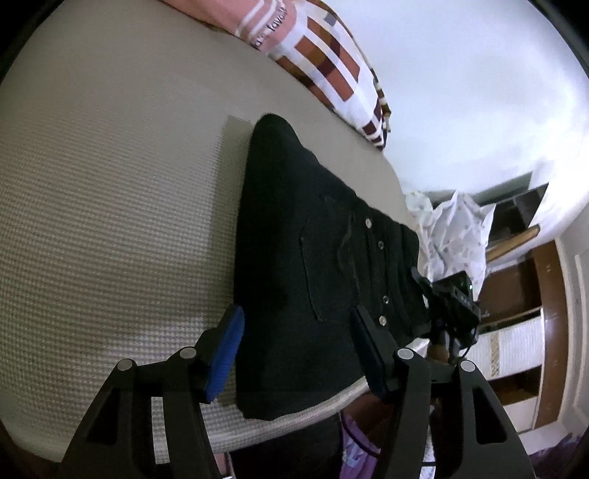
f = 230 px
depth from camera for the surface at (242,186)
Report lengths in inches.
7.5 in.
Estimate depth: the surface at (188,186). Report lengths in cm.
15.1 cm.
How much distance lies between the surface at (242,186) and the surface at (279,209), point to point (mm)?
52 mm.
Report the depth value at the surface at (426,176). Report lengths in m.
0.917 m.
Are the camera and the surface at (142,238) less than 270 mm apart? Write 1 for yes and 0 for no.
1
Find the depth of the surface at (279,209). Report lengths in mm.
160 mm.
